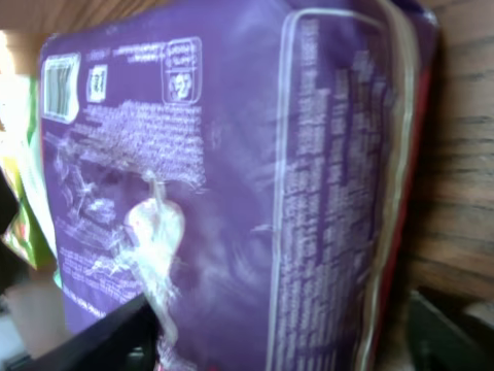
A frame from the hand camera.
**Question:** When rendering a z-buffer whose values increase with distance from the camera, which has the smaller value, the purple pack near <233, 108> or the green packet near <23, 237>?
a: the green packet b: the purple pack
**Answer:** b

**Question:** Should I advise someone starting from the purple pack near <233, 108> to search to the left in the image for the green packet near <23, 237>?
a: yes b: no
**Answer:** a

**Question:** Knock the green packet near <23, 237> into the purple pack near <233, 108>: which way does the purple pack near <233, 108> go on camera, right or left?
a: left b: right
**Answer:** b

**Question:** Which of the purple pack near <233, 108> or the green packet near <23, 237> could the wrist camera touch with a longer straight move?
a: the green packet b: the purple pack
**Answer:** a

